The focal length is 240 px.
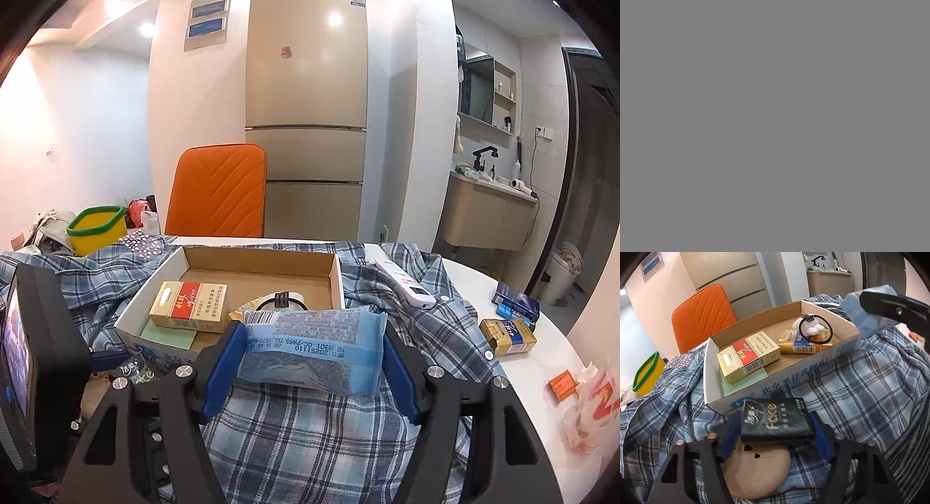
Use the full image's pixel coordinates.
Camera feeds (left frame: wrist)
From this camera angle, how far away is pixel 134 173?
2.361 m

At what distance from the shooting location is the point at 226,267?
0.348 m

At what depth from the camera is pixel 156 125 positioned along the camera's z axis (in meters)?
1.247

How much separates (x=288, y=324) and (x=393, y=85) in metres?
1.559

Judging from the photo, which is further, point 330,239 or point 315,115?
point 330,239

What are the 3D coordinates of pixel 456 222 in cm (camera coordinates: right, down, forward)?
(85.0, -22.5, 117.7)

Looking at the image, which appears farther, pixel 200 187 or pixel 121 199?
pixel 121 199

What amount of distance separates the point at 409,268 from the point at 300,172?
2.503 ft

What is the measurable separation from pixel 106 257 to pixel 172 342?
26.2 cm

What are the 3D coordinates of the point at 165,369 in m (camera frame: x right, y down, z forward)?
(-0.147, 0.109, 0.190)

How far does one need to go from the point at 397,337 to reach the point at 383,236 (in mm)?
1438

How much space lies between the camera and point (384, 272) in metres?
0.326

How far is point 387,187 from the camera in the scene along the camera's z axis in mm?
1375

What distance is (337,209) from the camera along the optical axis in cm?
107.4

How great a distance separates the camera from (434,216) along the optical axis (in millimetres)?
1155

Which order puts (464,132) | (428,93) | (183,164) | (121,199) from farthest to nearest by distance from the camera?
(121,199) > (464,132) > (428,93) > (183,164)

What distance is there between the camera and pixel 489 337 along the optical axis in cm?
22.2
